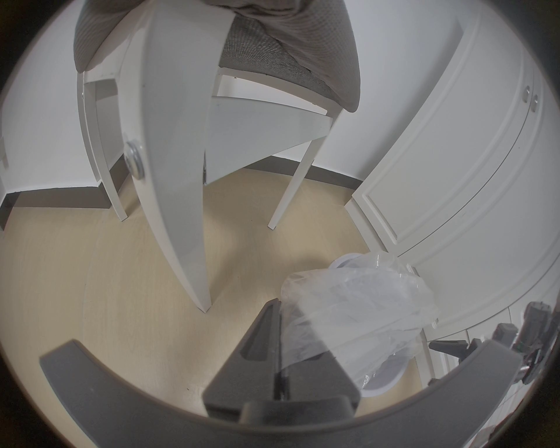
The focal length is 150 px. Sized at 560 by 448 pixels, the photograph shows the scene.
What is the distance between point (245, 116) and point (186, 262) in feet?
0.350

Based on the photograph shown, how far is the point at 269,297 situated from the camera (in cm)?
38.3

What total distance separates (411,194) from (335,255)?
410 millimetres

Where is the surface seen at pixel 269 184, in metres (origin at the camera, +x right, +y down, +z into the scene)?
(-0.049, -0.187, 0.697)

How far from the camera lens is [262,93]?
0.457 meters

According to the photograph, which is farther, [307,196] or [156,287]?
[307,196]

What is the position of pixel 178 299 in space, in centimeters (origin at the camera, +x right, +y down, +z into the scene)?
(-23.9, 17.6, 29.2)

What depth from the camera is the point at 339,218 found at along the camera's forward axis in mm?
755

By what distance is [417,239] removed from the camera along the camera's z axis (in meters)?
0.472

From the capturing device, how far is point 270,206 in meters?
0.607

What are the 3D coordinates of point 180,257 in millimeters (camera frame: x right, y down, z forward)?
(-69, 23, 91)

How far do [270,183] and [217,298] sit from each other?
542mm

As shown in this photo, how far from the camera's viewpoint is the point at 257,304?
0.361 m

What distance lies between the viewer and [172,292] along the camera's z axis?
0.967 feet

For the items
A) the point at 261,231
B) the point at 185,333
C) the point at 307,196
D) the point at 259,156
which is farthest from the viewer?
the point at 307,196

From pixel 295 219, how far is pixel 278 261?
0.215 metres

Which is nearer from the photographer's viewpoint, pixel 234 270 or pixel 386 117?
pixel 234 270

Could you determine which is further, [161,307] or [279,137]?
[161,307]

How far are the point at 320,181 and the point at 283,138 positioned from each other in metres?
0.875

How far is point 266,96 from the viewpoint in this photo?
1.545 feet

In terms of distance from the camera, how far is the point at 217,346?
0.264 metres

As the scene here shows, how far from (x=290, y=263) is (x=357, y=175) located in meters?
0.850

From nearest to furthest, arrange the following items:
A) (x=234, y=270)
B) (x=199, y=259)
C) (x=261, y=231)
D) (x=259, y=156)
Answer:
(x=259, y=156) < (x=199, y=259) < (x=234, y=270) < (x=261, y=231)
